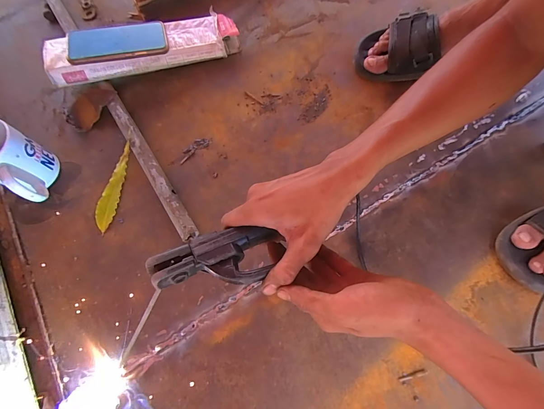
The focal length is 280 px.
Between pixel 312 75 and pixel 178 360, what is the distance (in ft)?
1.724

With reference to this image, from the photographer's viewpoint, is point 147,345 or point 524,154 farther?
point 524,154

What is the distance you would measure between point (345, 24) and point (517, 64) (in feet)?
1.276

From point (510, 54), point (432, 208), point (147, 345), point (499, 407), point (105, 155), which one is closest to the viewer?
point (499, 407)

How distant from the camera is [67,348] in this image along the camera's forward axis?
39.0 cm

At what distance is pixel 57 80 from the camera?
1.628 ft

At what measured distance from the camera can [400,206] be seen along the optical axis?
0.439 m

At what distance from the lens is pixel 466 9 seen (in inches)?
17.23

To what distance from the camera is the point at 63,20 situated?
59.0cm

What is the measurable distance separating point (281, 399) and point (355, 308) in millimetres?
228

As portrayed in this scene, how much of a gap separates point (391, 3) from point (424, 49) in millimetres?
207

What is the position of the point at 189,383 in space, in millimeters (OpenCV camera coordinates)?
(-109, 235, 374)

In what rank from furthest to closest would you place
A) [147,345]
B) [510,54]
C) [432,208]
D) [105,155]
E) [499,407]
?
[105,155] > [432,208] > [147,345] > [510,54] > [499,407]

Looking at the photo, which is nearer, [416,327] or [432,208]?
[416,327]

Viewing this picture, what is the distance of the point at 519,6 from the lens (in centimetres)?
25.9

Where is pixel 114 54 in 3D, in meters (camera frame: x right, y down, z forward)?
(-0.274, -0.260, 0.492)

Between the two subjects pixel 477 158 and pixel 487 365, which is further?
pixel 477 158

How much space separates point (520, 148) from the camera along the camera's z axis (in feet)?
1.529

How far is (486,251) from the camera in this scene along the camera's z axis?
0.418 m

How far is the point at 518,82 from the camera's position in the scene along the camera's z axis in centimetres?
28.8

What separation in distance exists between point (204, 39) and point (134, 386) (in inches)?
22.69

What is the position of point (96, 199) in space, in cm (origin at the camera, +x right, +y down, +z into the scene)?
(-29.2, -0.9, 47.2)

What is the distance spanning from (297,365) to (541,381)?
0.254m
